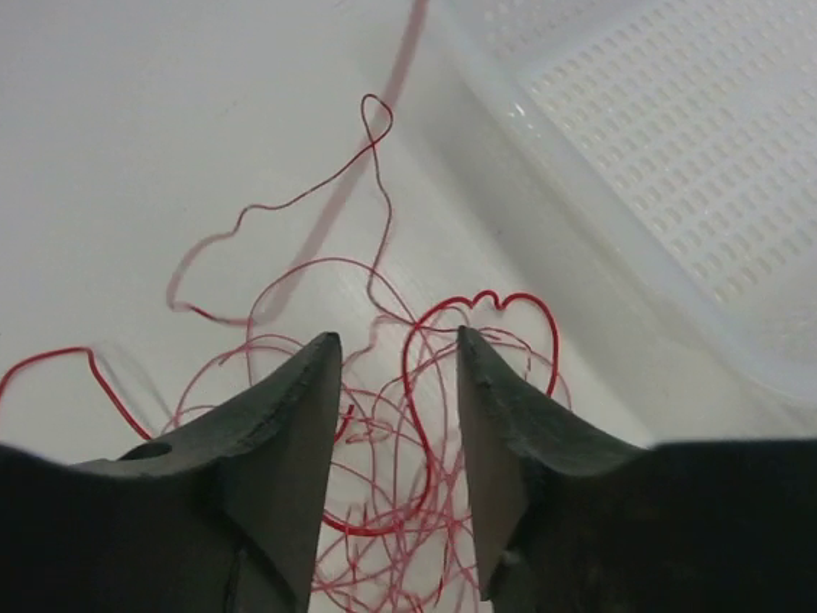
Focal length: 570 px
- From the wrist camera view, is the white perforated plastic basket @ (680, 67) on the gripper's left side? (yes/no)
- No.
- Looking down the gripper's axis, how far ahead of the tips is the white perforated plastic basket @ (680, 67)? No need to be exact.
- Approximately 23cm.
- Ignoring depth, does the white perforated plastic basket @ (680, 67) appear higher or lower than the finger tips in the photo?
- Higher.
